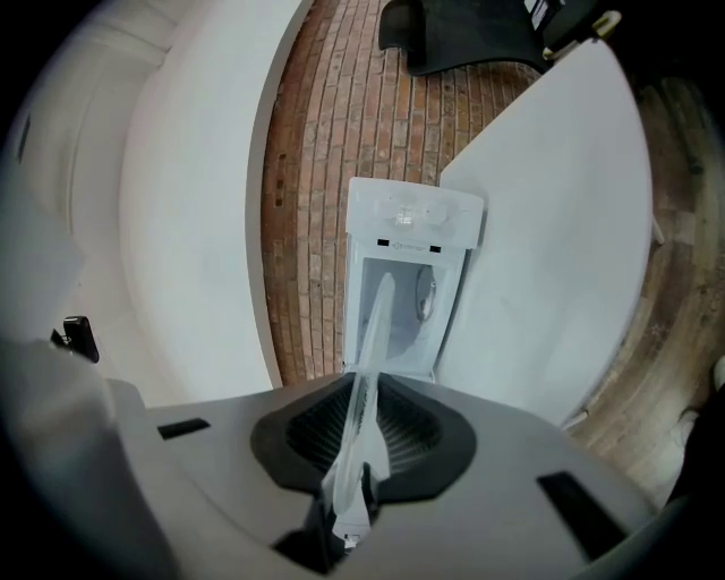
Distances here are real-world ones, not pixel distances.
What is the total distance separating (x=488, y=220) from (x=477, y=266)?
92 mm

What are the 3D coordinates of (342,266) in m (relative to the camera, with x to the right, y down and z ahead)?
(-0.088, -0.085, 0.680)

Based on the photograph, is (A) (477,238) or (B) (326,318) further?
(B) (326,318)

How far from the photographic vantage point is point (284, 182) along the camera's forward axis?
0.59 meters

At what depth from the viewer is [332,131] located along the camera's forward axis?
0.51 metres

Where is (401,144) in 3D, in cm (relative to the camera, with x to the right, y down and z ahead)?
(13.5, -52.4, 50.9)

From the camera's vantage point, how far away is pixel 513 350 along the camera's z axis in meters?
0.18

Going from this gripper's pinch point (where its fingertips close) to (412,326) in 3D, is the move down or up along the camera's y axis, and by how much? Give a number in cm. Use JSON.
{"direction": "down", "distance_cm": 8.6}

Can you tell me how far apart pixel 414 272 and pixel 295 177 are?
23.20 inches

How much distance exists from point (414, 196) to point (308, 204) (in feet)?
1.62

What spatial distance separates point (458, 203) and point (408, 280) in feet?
1.15

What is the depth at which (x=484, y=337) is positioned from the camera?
0.26 metres

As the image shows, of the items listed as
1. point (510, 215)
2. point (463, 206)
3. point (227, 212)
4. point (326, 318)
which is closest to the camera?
point (510, 215)

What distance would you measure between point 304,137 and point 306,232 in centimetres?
39.2

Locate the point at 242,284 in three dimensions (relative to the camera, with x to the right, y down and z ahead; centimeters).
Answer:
(-48.0, -1.2, 59.3)

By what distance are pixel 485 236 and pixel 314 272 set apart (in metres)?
0.61

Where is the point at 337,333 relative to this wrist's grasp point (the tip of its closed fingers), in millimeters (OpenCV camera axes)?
(-123, 163, 679)

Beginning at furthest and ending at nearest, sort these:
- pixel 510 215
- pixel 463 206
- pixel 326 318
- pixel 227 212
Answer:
pixel 326 318, pixel 227 212, pixel 463 206, pixel 510 215

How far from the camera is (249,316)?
639 millimetres

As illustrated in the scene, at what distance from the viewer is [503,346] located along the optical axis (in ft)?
0.67

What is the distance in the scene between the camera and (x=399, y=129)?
49.0 cm

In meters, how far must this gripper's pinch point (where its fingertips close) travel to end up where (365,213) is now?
0.25

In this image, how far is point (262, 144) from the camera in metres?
0.48

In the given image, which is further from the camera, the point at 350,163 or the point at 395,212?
the point at 350,163

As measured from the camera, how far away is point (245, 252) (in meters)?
0.55

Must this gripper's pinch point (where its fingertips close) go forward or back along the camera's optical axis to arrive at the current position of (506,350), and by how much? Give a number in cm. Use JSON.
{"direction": "forward", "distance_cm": 9.0}

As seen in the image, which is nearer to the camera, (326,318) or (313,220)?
(313,220)
